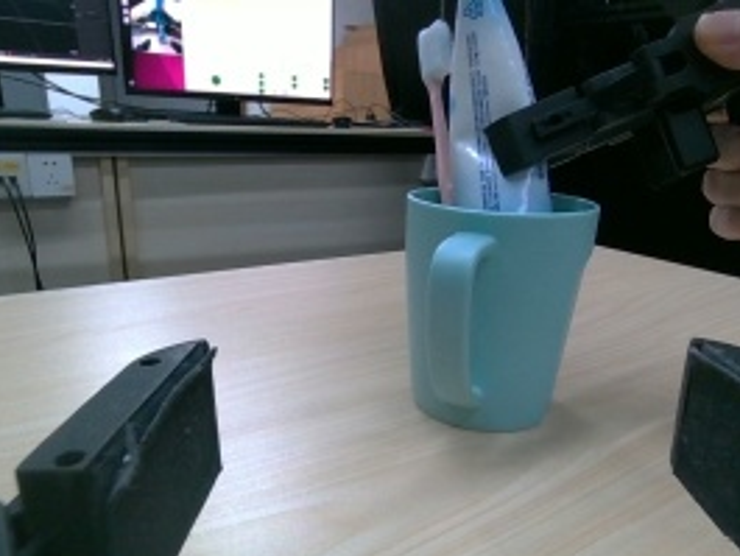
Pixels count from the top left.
> Which way should the mug slide to get farther from the centre of the photo, left or right?
right
> With col = 1 - int(2 * x / width), which index would the mug get, column 0 or column 1?
column 0
